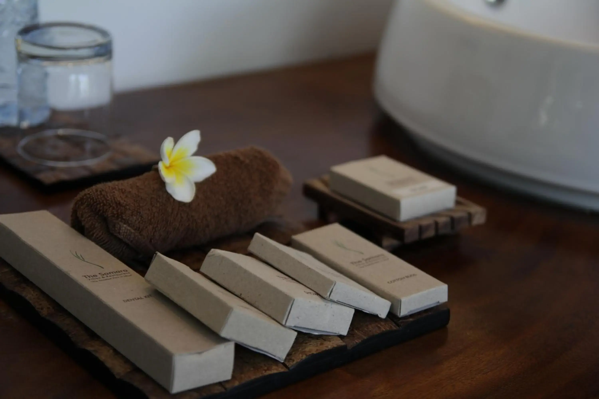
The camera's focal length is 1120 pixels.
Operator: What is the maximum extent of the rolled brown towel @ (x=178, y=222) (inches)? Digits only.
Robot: 5.1
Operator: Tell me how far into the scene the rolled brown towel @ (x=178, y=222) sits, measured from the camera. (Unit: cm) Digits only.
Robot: 66.2
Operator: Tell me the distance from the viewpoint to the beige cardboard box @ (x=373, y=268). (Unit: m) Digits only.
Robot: 0.645
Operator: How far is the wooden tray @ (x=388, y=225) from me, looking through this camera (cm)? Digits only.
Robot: 70.9
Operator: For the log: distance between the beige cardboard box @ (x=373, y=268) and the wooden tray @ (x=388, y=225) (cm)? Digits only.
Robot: 7.0
